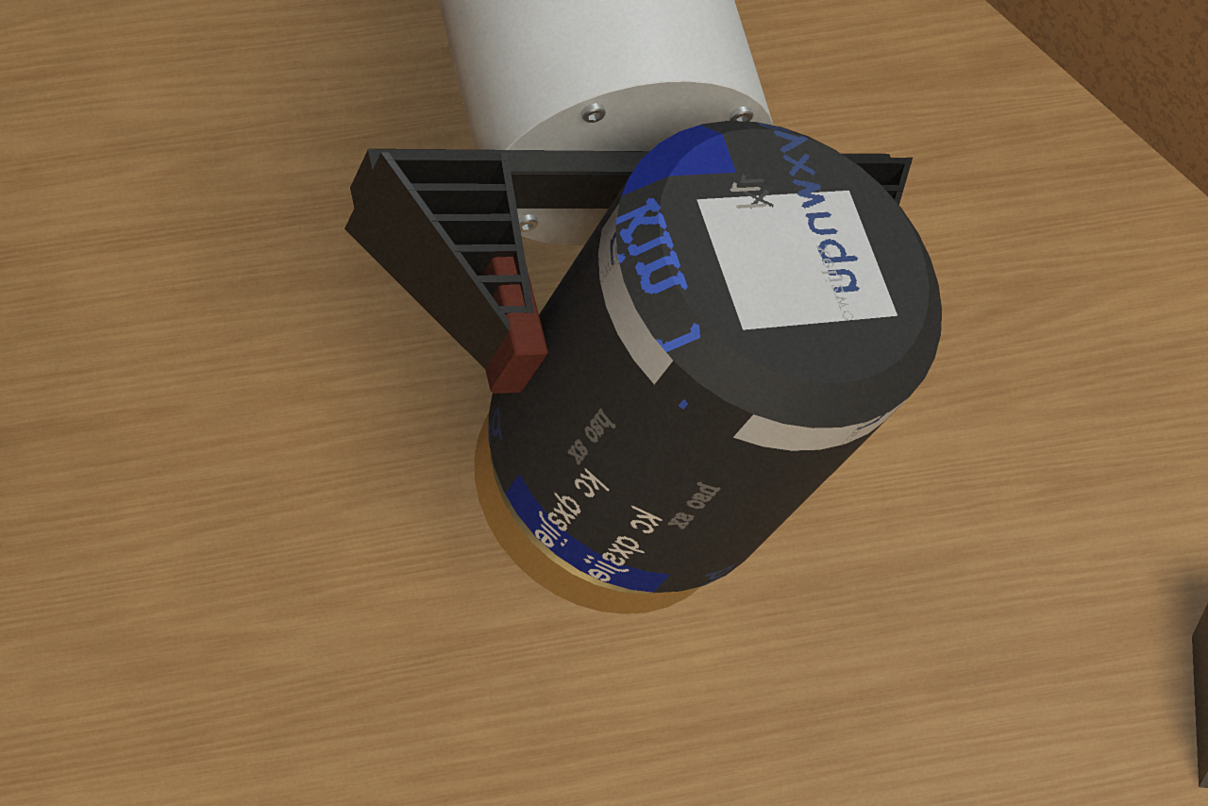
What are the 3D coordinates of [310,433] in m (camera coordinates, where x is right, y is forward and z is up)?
(-0.089, 0.643, -0.009)

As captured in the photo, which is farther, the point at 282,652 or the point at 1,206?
the point at 1,206

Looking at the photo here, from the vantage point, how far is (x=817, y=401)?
381mm

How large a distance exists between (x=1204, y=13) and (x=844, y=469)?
0.176 m

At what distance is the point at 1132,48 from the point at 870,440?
0.158 metres

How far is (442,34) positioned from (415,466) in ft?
0.569

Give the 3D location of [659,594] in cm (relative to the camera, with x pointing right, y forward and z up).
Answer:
(1.2, 45.2, -4.1)

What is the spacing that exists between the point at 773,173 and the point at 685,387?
0.157 feet

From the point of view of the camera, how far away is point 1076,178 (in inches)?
27.22

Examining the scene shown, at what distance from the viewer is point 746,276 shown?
385 mm

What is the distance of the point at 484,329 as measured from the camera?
42.0 cm

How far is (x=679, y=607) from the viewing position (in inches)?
23.98

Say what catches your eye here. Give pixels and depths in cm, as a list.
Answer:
- jar [706, 366]: 37.7 cm

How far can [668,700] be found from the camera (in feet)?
1.947

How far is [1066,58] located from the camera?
2.336 ft

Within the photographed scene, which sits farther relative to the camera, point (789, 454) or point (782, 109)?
point (782, 109)

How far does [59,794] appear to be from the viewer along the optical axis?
581mm

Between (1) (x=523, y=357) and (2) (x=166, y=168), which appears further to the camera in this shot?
(2) (x=166, y=168)
